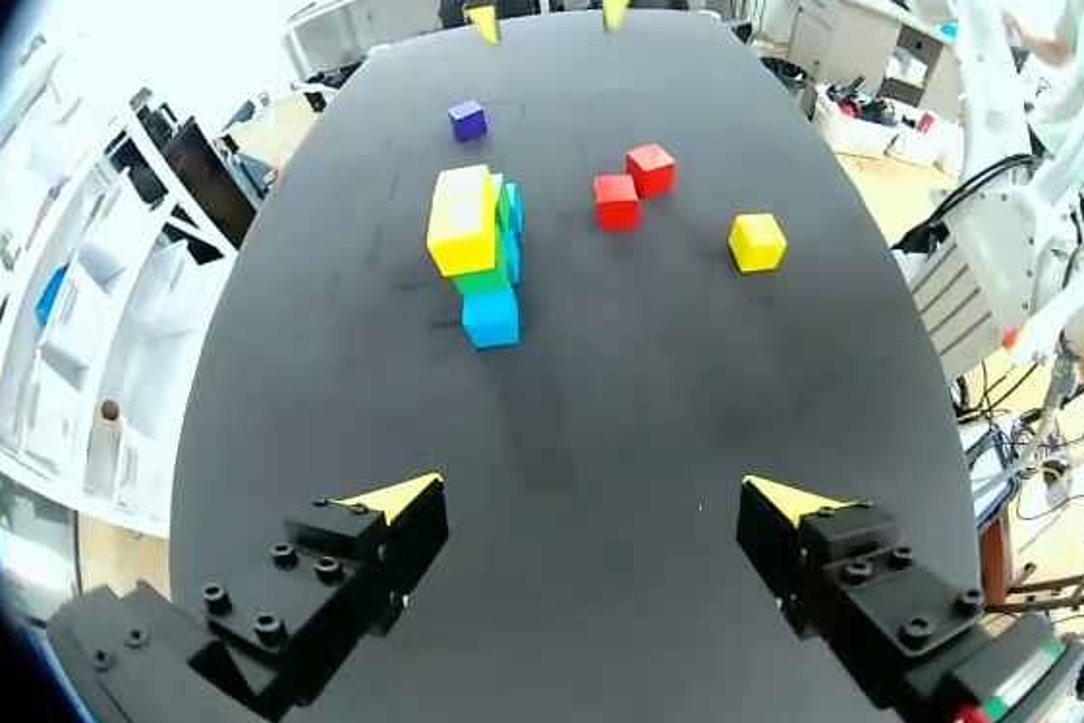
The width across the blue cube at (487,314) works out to 1.4 inches.
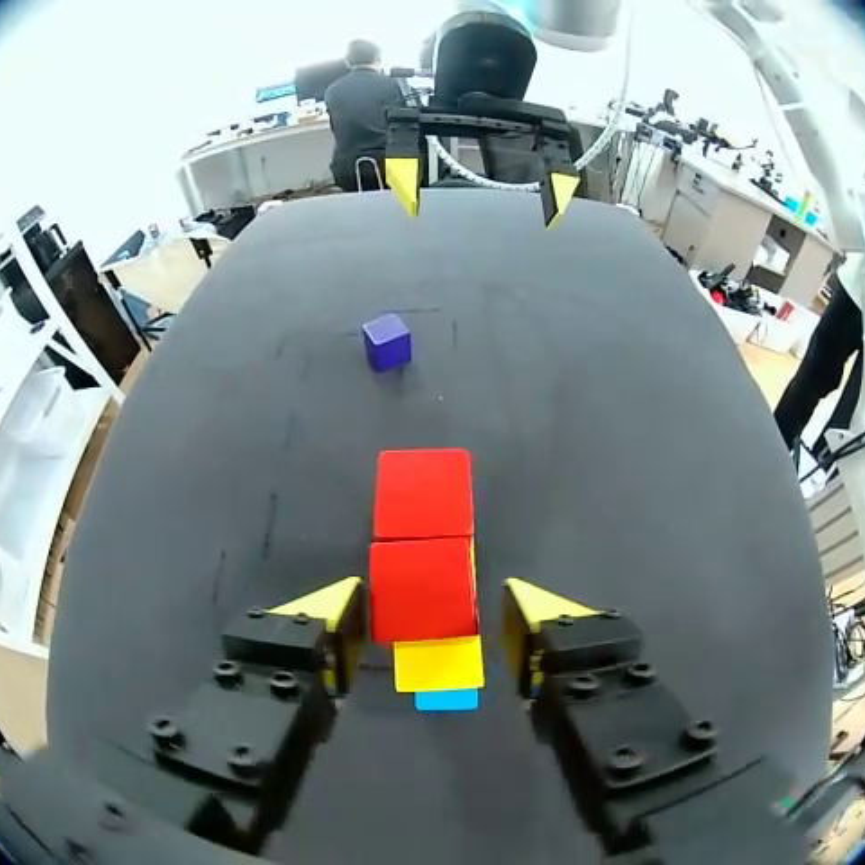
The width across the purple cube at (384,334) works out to 1.4 inches.
